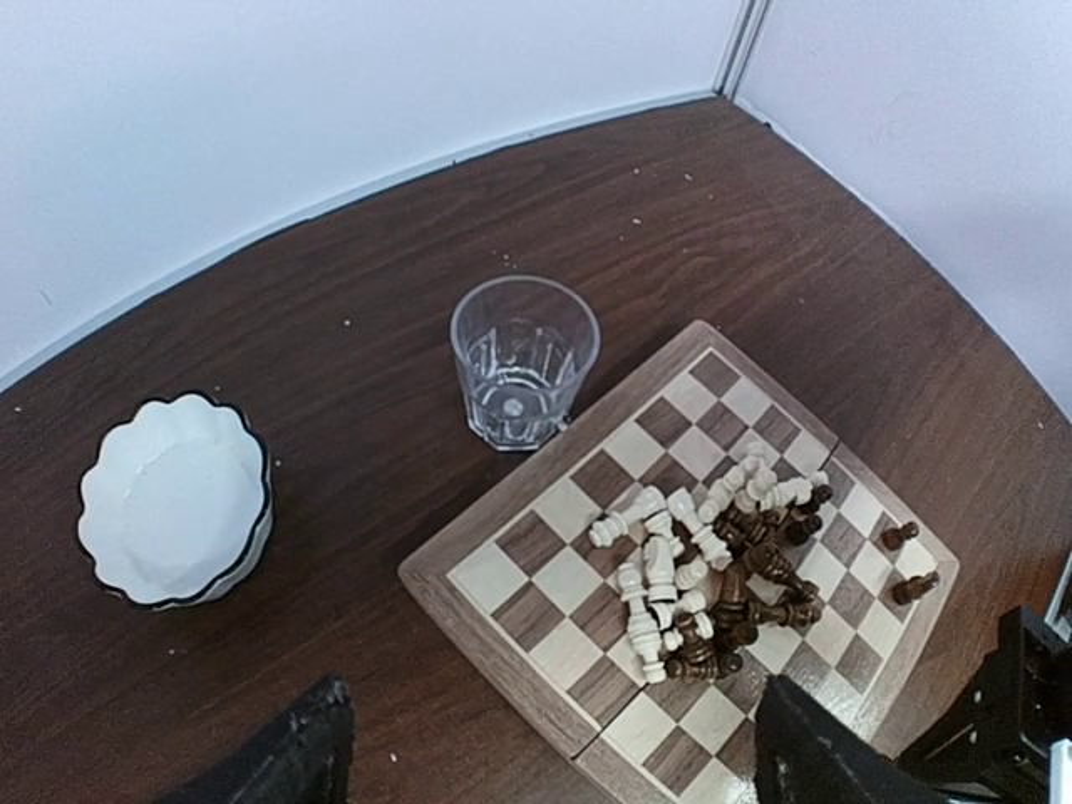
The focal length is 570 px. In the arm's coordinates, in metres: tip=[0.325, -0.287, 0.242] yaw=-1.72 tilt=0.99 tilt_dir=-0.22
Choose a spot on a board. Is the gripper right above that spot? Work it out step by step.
Board: pixel (511, 578)
Spot straight below the gripper: (507, 726)
Error right in the image ≈ -0.001 m
Error up in the image ≈ 0.083 m
Image right, in the arm's axes = (cos(yaw), sin(yaw)) = (cos(-1.72), sin(-1.72)) = (-0.149, -0.989)
Image up, in the arm's axes = (-sin(yaw), cos(yaw)) = (0.989, -0.149)
Move = error right · image right + error up · image up = -0.001 · (-0.149, -0.989) + 0.083 · (0.989, -0.149) = (0.082, -0.011) m
New position = tip + move = (0.325, -0.287) + (0.082, -0.011) = (0.407, -0.298) m
Distance to move = √(0.082² + (-0.011)²) = 0.083 m
Lined up (within 0.02 m)? 0.083 ≥ 0.02, so no
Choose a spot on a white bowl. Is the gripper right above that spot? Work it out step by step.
White bowl: pixel (176, 493)
Spot straight below the gripper: (507, 726)
Error right in the image ≈ -0.227 m
Error up in the image ≈ 0.118 m
Image right, in the arm's axes = (cos(yaw), sin(yaw)) = (cos(-1.72), sin(-1.72)) = (-0.149, -0.989)
Image up, in the arm's axes = (-sin(yaw), cos(yaw)) = (0.989, -0.149)
Move = error right · image right + error up · image up = -0.227 · (-0.149, -0.989) + 0.118 · (0.989, -0.149) = (0.151, 0.207) m
New position = tip + move = (0.325, -0.287) + (0.151, 0.207) = (0.476, -0.080) m
Distance to move = √(0.151² + 0.207²) = 0.256 m
Lined up (within 0.02 m)? 0.256 ≥ 0.02, so no
